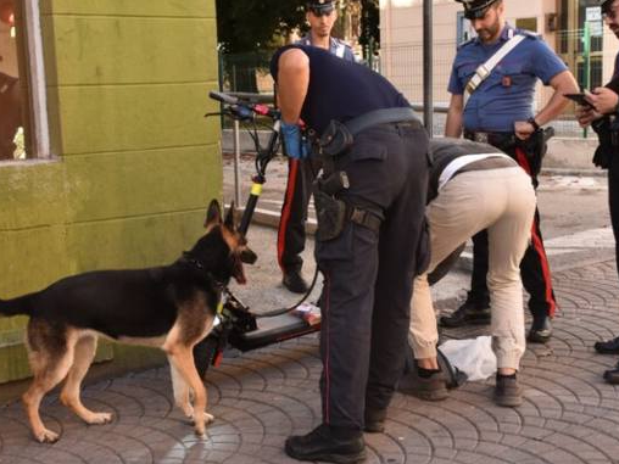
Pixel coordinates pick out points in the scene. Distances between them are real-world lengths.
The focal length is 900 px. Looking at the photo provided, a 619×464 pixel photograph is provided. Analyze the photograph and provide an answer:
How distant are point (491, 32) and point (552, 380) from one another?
208cm

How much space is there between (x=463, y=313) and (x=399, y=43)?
54.7ft

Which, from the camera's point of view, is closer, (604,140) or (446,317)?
(604,140)

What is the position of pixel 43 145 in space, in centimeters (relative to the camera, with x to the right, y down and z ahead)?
(-136, -44, 459)

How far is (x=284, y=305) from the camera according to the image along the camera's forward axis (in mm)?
6057

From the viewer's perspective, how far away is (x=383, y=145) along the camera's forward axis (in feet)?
11.8

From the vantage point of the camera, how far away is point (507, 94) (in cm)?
542

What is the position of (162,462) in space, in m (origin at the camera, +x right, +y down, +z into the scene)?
(-0.62, 0.97, 3.80)

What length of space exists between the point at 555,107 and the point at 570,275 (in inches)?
78.3

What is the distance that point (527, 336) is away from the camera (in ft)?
17.4

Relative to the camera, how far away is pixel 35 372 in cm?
396

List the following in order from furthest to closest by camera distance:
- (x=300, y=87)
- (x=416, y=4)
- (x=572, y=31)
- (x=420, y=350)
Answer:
1. (x=416, y=4)
2. (x=572, y=31)
3. (x=420, y=350)
4. (x=300, y=87)

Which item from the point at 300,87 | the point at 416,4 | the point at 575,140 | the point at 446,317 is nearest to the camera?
the point at 300,87

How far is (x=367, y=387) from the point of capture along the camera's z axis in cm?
404

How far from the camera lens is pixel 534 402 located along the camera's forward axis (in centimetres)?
436

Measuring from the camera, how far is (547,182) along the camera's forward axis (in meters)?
13.0

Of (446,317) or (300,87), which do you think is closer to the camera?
(300,87)

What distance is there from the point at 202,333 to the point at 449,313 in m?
2.35

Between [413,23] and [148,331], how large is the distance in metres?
18.4

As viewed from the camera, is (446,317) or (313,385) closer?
(313,385)

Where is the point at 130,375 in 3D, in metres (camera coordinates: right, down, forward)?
(-0.97, 0.78, 4.92)

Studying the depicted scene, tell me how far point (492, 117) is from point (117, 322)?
8.84ft

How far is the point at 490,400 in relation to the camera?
4416 millimetres
